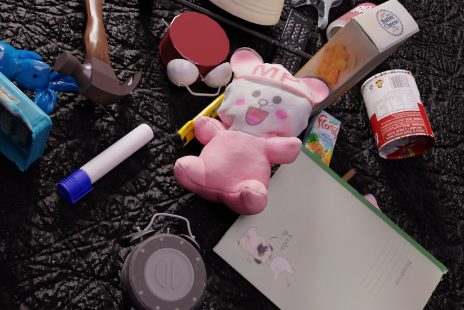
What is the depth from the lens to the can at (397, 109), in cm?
82.1
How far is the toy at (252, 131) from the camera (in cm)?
65.6
